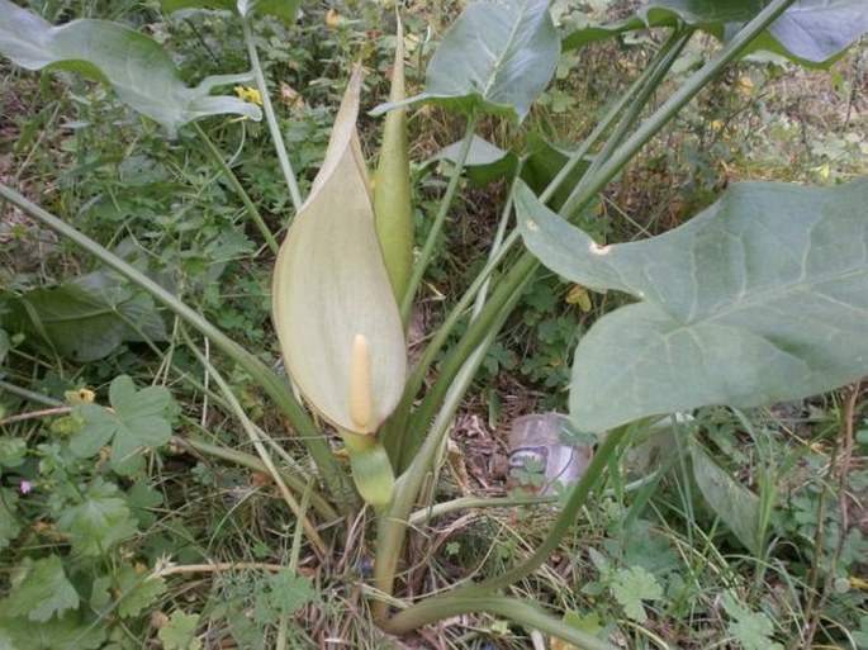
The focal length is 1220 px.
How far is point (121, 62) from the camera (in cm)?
82.3
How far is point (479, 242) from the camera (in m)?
1.091
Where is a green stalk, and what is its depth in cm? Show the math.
Location: (480, 281)
Edges: (382, 433), (678, 34)
Size in the image = sqrt((678 - 382)^2 + (433 - 34)^2) = 497 px
Actual size: about 33.6 cm
Depth = focal length * actual size / size in the image = 1220 * 33.6 / 497 = 82.5 cm
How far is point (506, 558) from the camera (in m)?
0.826
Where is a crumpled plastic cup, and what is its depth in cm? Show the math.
Location: (544, 454)
Edges: (516, 418), (568, 484)
Size in the image = sqrt((568 - 516)^2 + (484 - 418)^2) = 84 px
Actual size: about 6.4 cm
Depth = focal length * actual size / size in the image = 1220 * 6.4 / 84 = 93.0 cm
